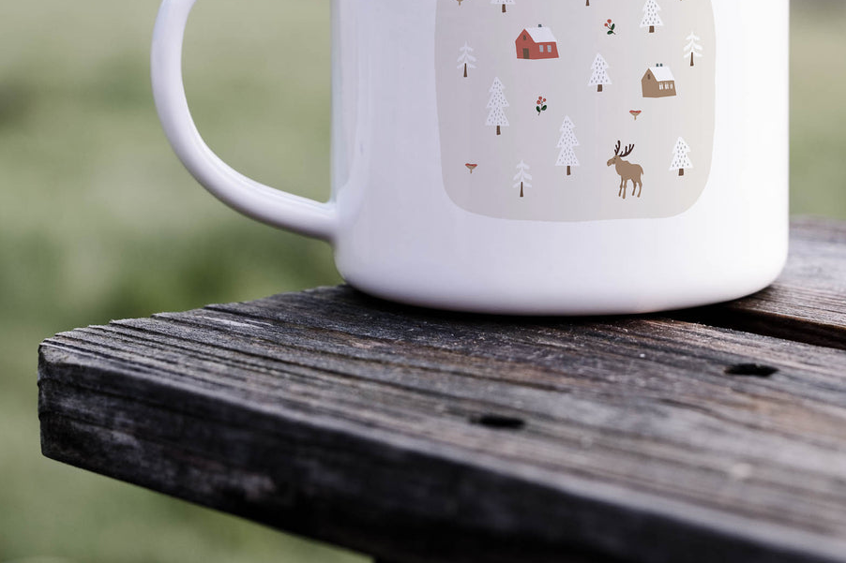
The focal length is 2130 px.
what is distance of the white enamel mug to the camera
Answer in centimetres.
36.5 cm
Length of the straight line joining the mug handle at (176, 97) and the white enamel mug at (536, 60) in centimetres?
6.6 cm
Next: the spot at pixel (203, 434) or the spot at pixel (655, 196), which is closer to the camera?
The spot at pixel (203, 434)
Say how far the spot at pixel (695, 226) is from the spot at pixel (655, 196). Answer in centimetres.
1.0 cm
I want to know how far the mug handle is from the camera. Answer in centimetres.
37.9 cm
Tell me the distance from the viewpoint to the spot at pixel (354, 43). Answer in centimetres.
38.3 cm
How far away from the viewer does the spot at pixel (695, 226) sit in centimetres?
37.5 cm
